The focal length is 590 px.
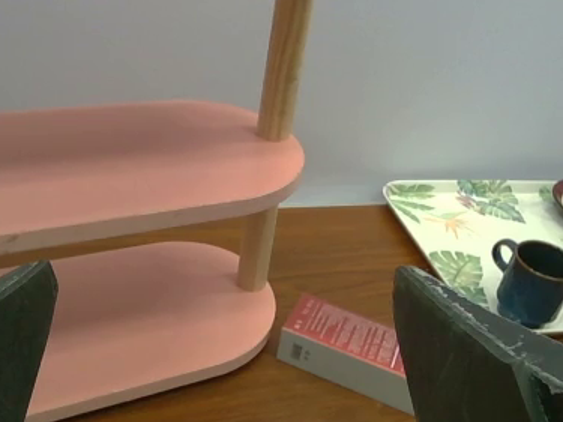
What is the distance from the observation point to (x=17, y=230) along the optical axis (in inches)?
13.75

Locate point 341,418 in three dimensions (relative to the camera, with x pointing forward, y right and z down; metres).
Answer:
(0.512, 0.051, 0.177)

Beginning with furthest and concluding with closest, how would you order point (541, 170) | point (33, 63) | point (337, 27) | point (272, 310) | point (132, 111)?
point (541, 170) > point (337, 27) > point (33, 63) > point (272, 310) > point (132, 111)

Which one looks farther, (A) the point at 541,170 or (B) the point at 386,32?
(A) the point at 541,170

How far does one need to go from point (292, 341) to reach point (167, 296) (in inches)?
4.96

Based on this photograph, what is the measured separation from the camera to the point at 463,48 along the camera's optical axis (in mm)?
774

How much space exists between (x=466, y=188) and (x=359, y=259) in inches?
10.56

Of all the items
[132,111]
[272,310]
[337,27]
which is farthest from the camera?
[337,27]

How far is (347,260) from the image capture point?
0.703 metres

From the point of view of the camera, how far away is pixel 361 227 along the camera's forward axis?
0.770 meters

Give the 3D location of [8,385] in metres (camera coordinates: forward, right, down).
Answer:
(0.119, -0.056, 0.036)

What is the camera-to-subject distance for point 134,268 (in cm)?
58.6

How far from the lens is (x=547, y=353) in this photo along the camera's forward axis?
0.306 ft

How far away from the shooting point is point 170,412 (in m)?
0.488

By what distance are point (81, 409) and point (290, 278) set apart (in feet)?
0.902

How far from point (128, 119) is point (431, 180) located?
0.518 m

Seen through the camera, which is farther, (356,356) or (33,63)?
(33,63)

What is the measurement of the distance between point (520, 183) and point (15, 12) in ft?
2.432

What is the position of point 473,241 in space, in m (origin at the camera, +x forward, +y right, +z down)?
(0.771, 0.248, 0.038)

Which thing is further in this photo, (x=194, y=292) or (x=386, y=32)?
(x=386, y=32)

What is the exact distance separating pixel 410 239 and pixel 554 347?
0.677 meters

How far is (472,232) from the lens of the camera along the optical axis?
2.587ft

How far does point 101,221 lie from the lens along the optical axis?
0.371 meters
